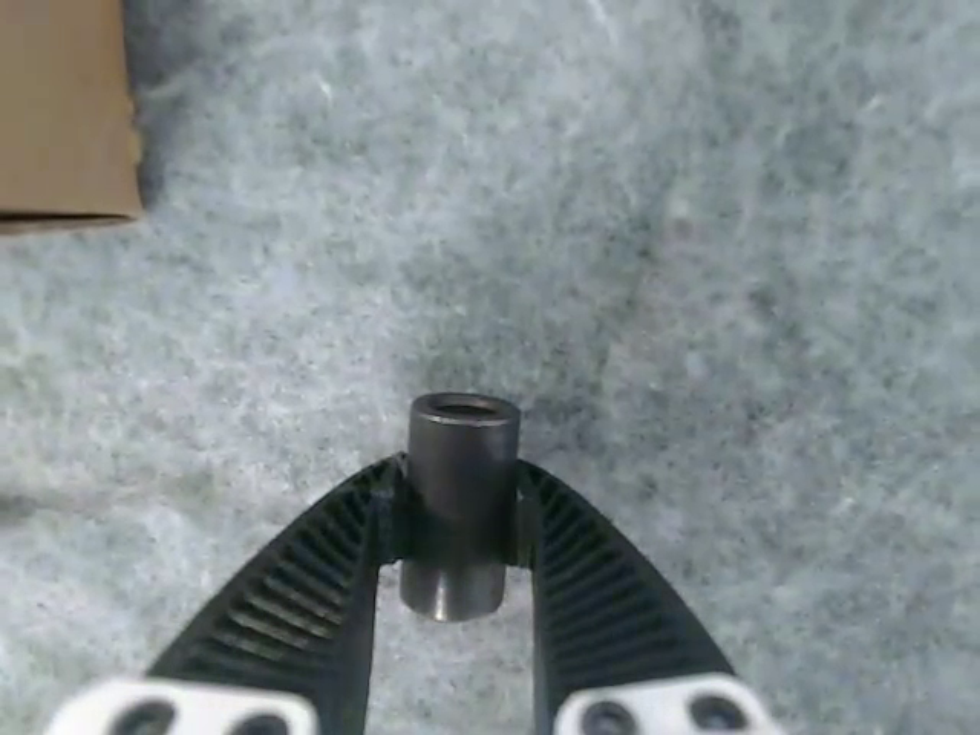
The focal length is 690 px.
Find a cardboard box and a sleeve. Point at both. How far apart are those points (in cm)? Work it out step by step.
Cardboard box: at (62, 107), depth ~ 10.7 cm
Sleeve: at (463, 461), depth ~ 11.1 cm
Difference in the image plane ~ 8.3 cm
Depth difference = 11.1 - 10.7 = 0.4 cm
Total distance = sqrt(difference in the image plane**2 + depth difference**2) = sqrt(8.3**2 + 0.4**2) = 8.3 cm
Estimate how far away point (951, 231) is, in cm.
12.0
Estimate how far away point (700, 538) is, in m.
0.134
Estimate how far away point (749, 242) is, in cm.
12.2
